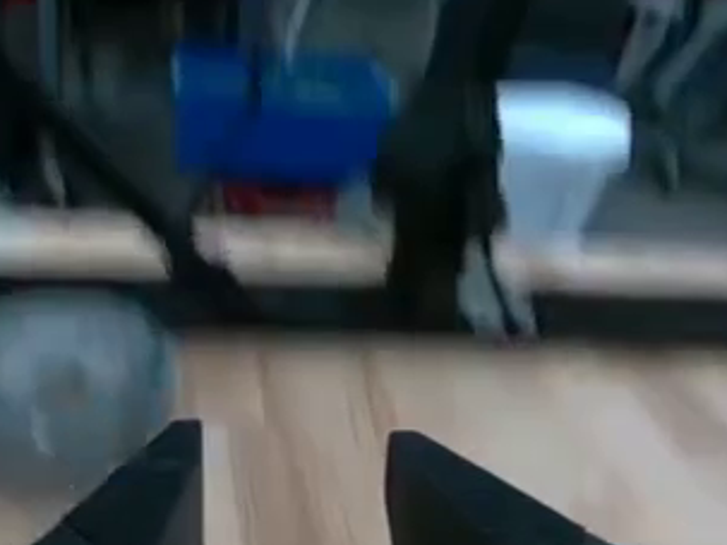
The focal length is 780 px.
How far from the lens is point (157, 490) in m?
0.08

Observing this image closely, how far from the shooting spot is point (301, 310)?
566 millimetres

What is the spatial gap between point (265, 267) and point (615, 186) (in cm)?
302.8

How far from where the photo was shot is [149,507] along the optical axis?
7.4cm

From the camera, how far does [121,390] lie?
0.40 m

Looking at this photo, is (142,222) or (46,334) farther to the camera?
(142,222)

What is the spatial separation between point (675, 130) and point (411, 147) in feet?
11.36

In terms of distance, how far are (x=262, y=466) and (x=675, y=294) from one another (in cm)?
41.9

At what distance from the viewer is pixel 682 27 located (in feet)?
11.37

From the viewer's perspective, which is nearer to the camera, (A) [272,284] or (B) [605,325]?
(A) [272,284]

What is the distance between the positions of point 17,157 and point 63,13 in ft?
1.49

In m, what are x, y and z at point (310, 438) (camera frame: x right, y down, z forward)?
(-0.033, 0.101, 0.471)

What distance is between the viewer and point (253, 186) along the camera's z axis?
204.3cm

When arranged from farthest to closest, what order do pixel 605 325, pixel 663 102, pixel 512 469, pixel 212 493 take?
pixel 663 102 > pixel 605 325 > pixel 512 469 > pixel 212 493

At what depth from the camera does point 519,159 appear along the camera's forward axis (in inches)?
67.10

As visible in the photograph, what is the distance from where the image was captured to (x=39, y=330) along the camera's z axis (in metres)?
0.44

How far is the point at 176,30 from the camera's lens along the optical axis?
3062 millimetres

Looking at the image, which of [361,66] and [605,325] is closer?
[605,325]

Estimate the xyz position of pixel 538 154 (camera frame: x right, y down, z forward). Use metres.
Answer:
(0.348, -0.238, 1.702)

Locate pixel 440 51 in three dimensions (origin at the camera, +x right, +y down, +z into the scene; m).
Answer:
(0.046, -0.142, 0.530)

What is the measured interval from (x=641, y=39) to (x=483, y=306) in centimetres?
277.7

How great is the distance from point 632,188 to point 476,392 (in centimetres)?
308.5

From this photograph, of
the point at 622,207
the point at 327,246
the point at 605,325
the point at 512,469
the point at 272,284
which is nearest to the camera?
the point at 512,469
